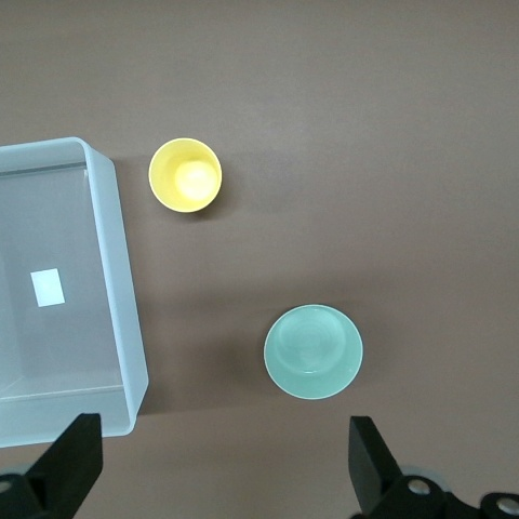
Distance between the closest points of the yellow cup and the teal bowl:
0.171m
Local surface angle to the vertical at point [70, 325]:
90 deg
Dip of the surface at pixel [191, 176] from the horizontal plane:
1 deg
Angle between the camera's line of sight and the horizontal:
80 deg
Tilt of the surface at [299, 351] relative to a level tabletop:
2 deg
